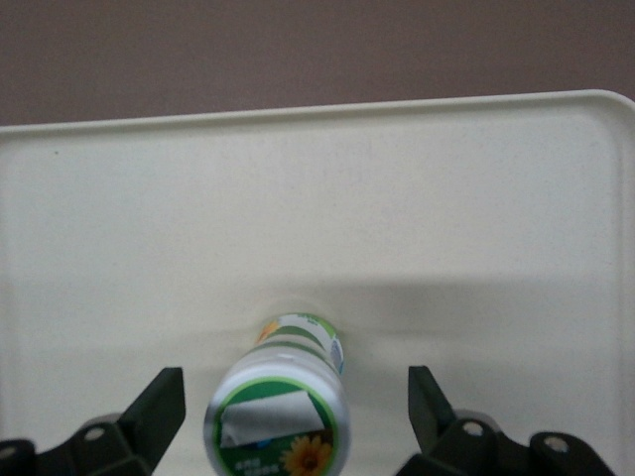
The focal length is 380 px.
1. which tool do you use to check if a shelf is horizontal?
a spirit level
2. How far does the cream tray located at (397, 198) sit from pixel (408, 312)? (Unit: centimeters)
6.6 cm.
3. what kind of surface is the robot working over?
It's working over a pale, smooth tray with a raised rim and rounded corner.
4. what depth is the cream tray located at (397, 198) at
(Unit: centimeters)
21.6 cm.
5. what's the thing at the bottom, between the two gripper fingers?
a white container with a green label
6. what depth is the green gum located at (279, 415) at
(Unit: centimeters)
12.8 cm.
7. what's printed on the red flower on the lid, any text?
The flower on the lid is yellow-orange, not red, and I can't see any text on it.
